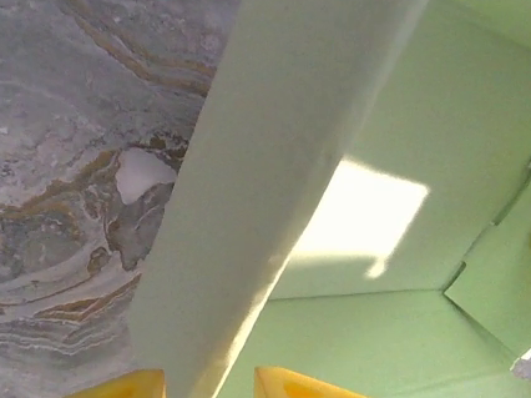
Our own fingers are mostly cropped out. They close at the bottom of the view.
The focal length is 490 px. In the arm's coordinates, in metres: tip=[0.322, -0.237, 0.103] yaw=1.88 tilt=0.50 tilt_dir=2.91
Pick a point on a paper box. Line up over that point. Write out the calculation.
Paper box: at (282, 161)
Spot straight below the gripper: (193, 376)
Offset right in the picture: about 0.011 m
Offset up in the picture: about 0.044 m
Picture right, in the arm's axes = (cos(yaw), sin(yaw)) = (cos(1.88), sin(1.88)) = (-0.304, 0.953)
Picture up, in the arm's axes = (-sin(yaw), cos(yaw)) = (-0.953, -0.304)
Move = offset right * picture right + offset up * picture up = 0.011 * (-0.304, 0.953) + 0.044 * (-0.953, -0.304) = (-0.045, -0.003) m
Target = tip + move = (0.322, -0.237) + (-0.045, -0.003) = (0.277, -0.240) m
Distance to move = sqrt((-0.045)^2 + (-0.003)^2) = 0.045 m
Lined up before the move (within 0.02 m)? 0.045 >= 0.02, so no
